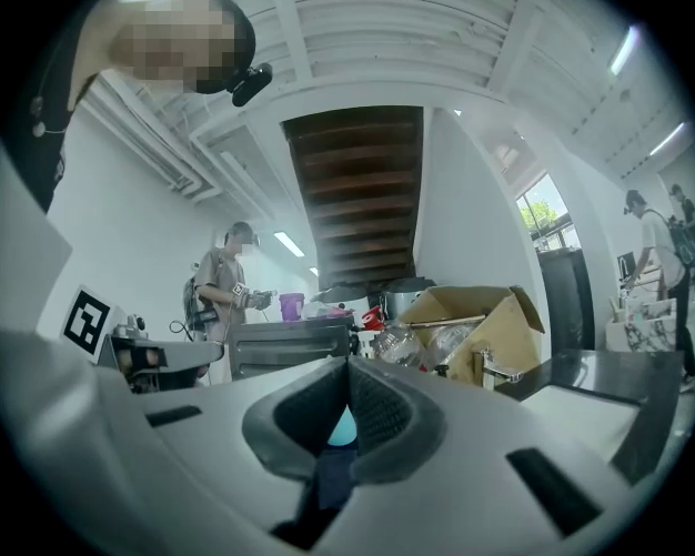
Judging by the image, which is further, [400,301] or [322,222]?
[322,222]

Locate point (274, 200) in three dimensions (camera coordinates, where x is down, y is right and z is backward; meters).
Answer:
(-1.061, -0.994, -2.067)

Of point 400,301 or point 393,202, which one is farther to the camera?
point 393,202

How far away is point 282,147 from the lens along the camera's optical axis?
3.997 feet

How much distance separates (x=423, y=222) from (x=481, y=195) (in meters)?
0.930

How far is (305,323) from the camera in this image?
1.882 ft

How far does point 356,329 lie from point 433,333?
0.343 m

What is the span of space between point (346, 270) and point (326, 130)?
1645 mm

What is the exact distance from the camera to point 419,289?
140.0cm

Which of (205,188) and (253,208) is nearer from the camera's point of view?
(205,188)

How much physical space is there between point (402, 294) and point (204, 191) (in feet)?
7.496

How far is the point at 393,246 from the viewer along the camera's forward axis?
205.0 centimetres

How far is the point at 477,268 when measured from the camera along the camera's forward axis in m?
1.043

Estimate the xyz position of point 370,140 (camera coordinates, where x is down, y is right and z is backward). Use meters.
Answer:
(-1.286, 0.210, -1.297)

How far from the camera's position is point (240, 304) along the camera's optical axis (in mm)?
918

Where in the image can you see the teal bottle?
(340, 426)

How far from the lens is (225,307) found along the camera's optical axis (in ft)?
2.994

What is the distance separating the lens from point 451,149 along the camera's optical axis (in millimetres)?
1014
